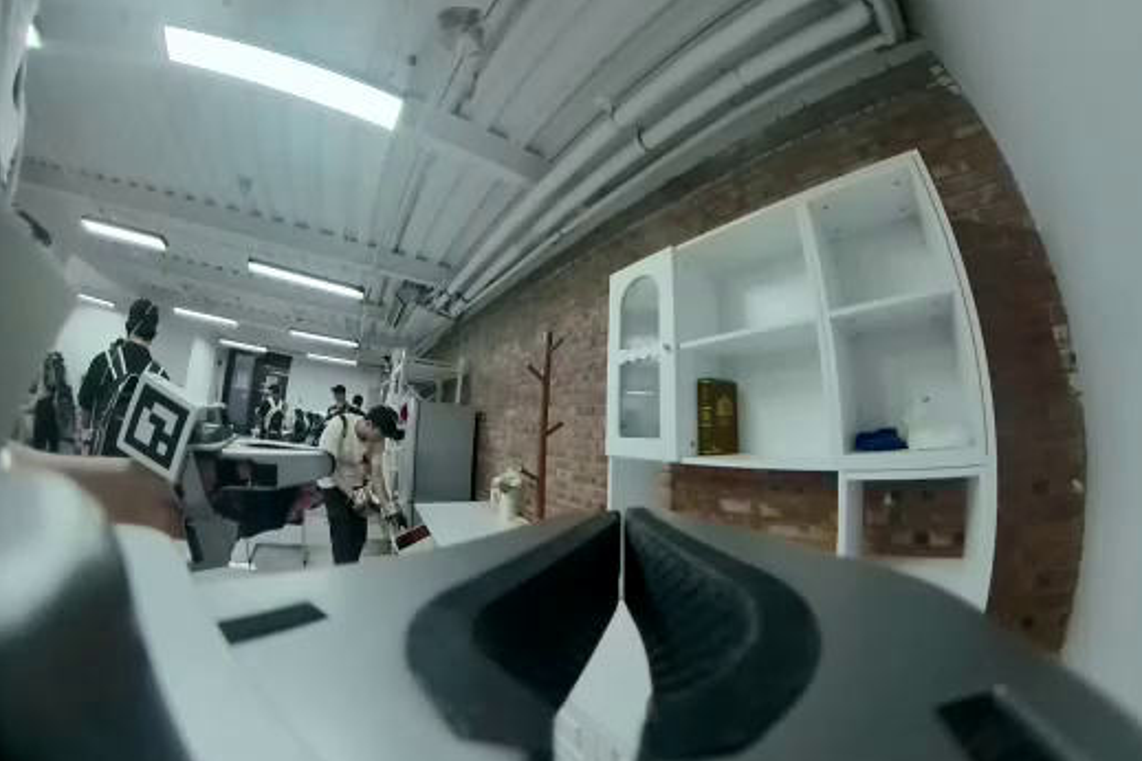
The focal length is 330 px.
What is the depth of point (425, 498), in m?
2.35
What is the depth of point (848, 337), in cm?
75.0
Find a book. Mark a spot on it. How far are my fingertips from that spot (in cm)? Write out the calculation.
Where the fingertips would meet: pixel (597, 505), depth ≈ 10.7 cm
Book: pixel (718, 418), depth ≈ 94.7 cm
Ahead = object depth - fingertip depth = 94.7 - 10.7 = 84.0 cm
Right of the fingertips ≈ 30.3 cm
Down from the fingertips ≈ 15.3 cm
Straight-line distance = √(ahead² + right² + down²) = √(84.0² + 30.3² + 15.3²) = 90.6 cm
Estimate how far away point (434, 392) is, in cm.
394.7
